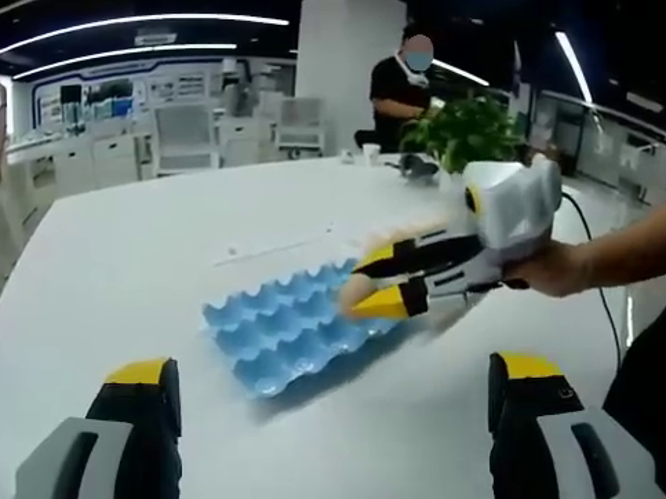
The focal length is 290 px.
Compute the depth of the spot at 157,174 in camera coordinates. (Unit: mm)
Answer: Approx. 1773 millimeters
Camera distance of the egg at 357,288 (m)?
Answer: Approx. 0.273 meters
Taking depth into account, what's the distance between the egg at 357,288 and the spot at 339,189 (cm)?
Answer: Approx. 61.9 centimeters
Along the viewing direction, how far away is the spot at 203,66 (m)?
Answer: Approx. 5.804 meters
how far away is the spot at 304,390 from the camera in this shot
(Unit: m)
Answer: Approx. 0.274 meters
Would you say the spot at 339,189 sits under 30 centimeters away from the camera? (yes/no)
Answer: No
